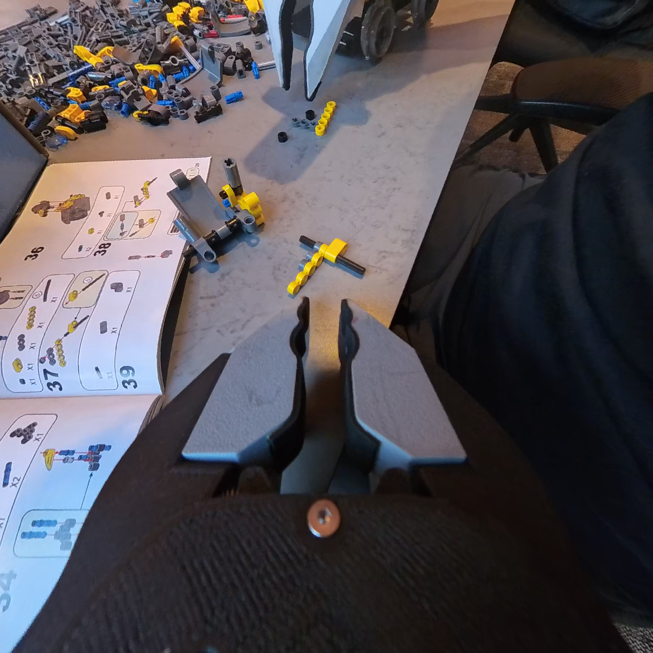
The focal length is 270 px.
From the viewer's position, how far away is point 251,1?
0.960ft

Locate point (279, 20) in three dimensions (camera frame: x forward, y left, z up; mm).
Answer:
(190, 32, 212)

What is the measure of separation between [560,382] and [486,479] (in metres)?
0.14

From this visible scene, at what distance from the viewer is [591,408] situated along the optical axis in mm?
143

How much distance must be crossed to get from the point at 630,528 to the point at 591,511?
0.02 meters

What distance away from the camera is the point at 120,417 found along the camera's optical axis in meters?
0.13

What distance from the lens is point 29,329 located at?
0.14 metres

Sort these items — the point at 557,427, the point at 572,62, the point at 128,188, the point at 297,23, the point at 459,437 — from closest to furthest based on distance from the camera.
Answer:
the point at 459,437 → the point at 557,427 → the point at 128,188 → the point at 297,23 → the point at 572,62

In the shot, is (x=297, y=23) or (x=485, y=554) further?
(x=297, y=23)

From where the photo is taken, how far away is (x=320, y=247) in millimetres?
169

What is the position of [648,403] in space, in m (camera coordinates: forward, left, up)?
(0.124, -0.145, -0.035)

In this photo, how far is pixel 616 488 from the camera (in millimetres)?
141

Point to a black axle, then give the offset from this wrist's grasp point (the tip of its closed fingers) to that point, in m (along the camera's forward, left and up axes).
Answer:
(352, 265), offset (0.012, -0.016, 0.022)

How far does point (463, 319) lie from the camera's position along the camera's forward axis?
0.23 m

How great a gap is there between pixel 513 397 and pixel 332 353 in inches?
5.31

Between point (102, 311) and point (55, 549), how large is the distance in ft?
0.34

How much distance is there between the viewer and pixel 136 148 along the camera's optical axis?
0.22 meters

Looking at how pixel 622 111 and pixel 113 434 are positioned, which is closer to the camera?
pixel 113 434
